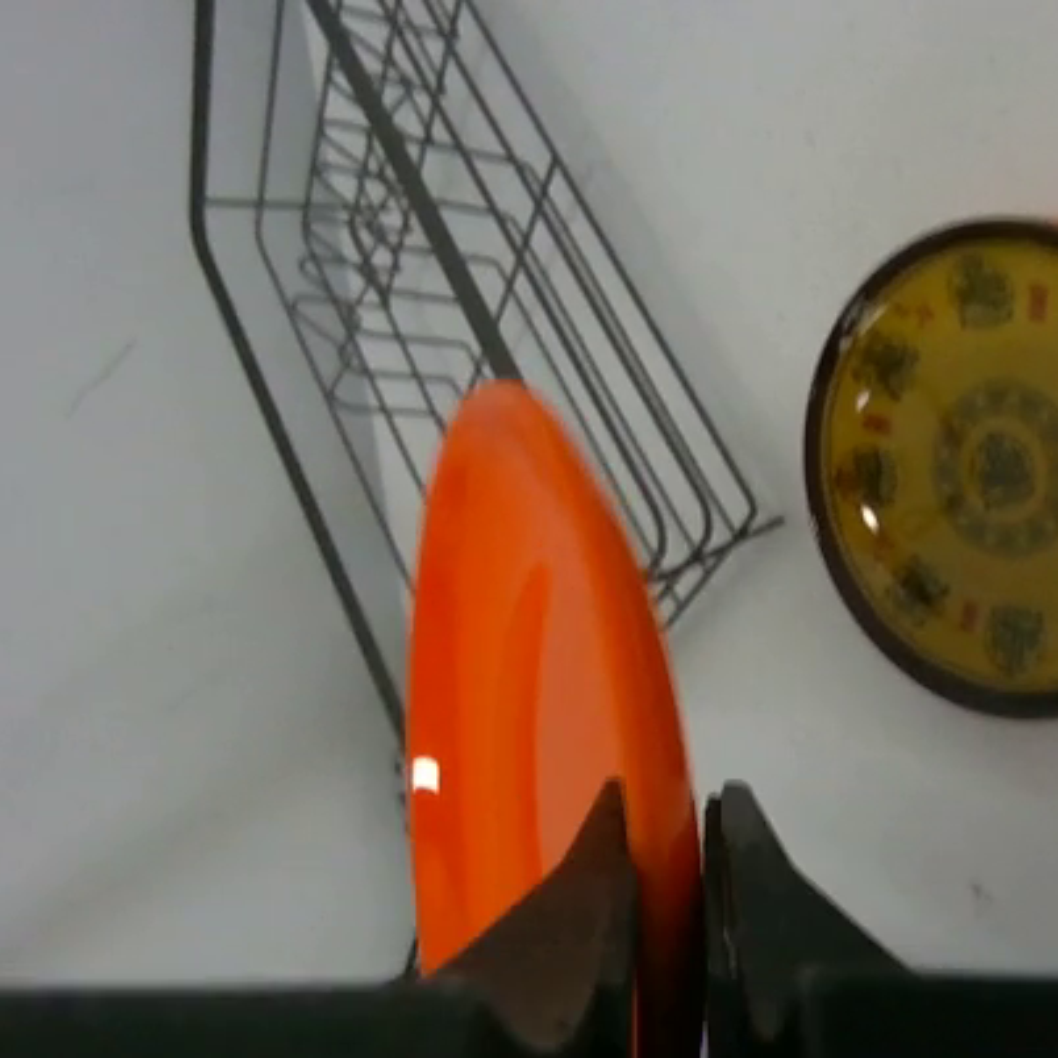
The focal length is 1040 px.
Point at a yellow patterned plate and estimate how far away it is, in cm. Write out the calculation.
Position in the image: (1027, 453)
Edges: (1026, 222), (1026, 717)
Size in pixels = 717 - 222 = 495 px
Physical size ≈ 14.5 cm
Distance from the camera = focal length × physical size / size in pixels = 1040 × 14.5 / 495 = 30.5 cm
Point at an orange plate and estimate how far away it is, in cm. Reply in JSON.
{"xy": [506, 685], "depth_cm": 21.4}
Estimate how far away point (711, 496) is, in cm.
44.9
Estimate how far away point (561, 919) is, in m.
0.092
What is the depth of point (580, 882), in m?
0.101
